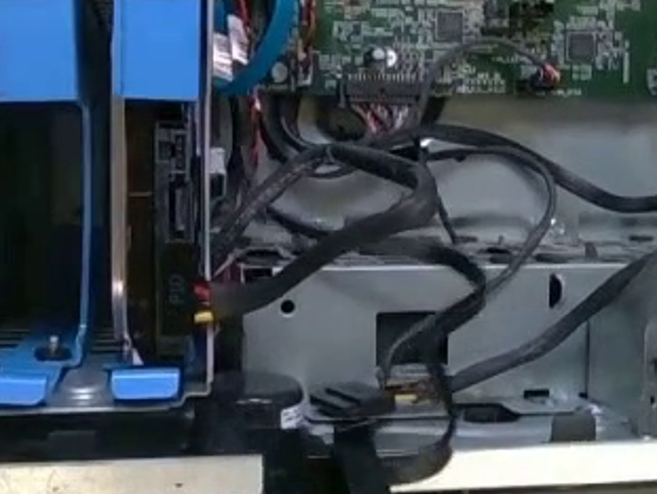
Where along the depth axis is the disk at pixel <172, 199>, counting from the camera?
A. 11 centimeters B. 20 centimeters
Answer:
B
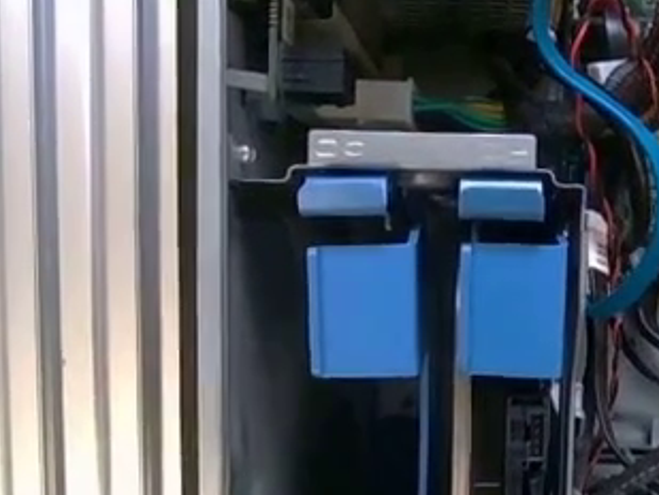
Where along the depth axis is the disk at pixel <512, 442>, counting from the camera?
A. 17 centimeters B. 9 centimeters C. 5 centimeters D. 3 centimeters
Answer:
A
